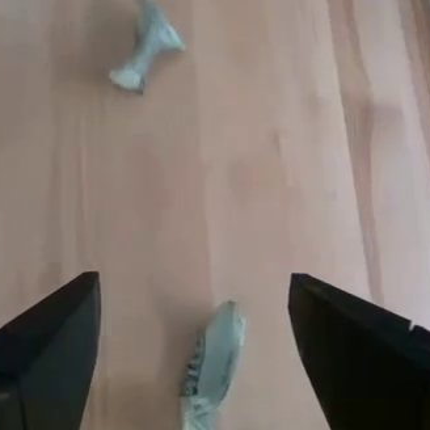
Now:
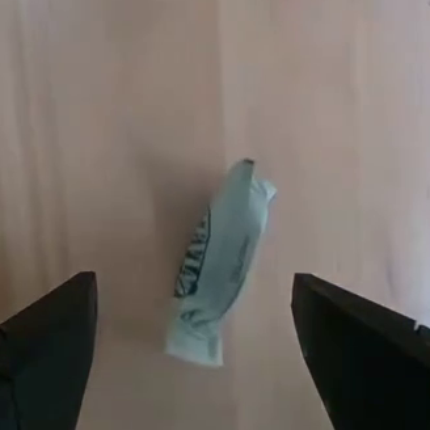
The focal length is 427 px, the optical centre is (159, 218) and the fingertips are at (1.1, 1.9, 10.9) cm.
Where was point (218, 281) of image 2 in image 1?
[212, 385]
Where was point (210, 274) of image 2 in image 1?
[206, 380]
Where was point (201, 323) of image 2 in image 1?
[202, 415]
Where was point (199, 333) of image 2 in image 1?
[200, 424]
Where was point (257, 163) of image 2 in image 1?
[237, 303]
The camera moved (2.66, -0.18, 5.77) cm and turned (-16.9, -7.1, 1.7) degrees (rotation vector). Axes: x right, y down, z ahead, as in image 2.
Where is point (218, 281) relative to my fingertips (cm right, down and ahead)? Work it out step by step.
In image 1: (212, 385)
Lens distortion: small
Corrected for the turn = (212, 385) rotated by (16.9, 7.1, -1.7) degrees = (265, 251)
Shift in x = 265 - 218 = 47 px
Pixels from centre = 265 - 159 = 106 px
Depth = (focal length × move right - pixels from centre × move ahead) / shift = (427 × 2.66 - 106 × 5.77) / 47 = (1135.82 - 611.62) / 47 = 524.2 / 47 = 11.2 cm
Right of the camera = (x - centre x) × depth / focal length = (218 - 159) × 11.2 / 427 = 1.5 cm
Down from the camera = (y - centre y) × depth / focal length = (281 - 218) × 11.2 / 427 = 1.7 cm
From the fingertips = (right, down, depth) - fingertips = (1.5, 1.7, 11.2) - (1.1, 1.9, 10.9) = (0.4, -0.2, 0.3) cm
If I closed now, would that point be between the fingertips? yes
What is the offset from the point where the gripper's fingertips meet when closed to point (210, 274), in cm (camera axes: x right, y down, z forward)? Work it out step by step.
In image 1: (206, 380)
Lens distortion: small
Corrected for the turn = (206, 380) rotated by (16.9, 7.1, -1.7) degrees = (259, 247)
Shift in x = 259 - 210 = 49 px
Pixels from centre = 259 - 159 = 100 px
Depth = (focal length × move right - pixels from centre × move ahead) / shift = (427 × 2.66 - 100 × 5.77) / 49 = (1135.82 - 577) / 49 = 558.82 / 49 = 11.4 cm
Right of the camera = (x - centre x) × depth / focal length = (210 - 159) × 11.4 / 427 = 1.4 cm
Down from the camera = (y - centre y) × depth / focal length = (274 - 218) × 11.4 / 427 = 1.5 cm
From the fingertips = (right, down, depth) - fingertips = (1.4, 1.5, 11.4) - (1.1, 1.9, 10.9) = (0.3, -0.4, 0.5) cm
If I closed now, would that point be between the fingertips? maybe
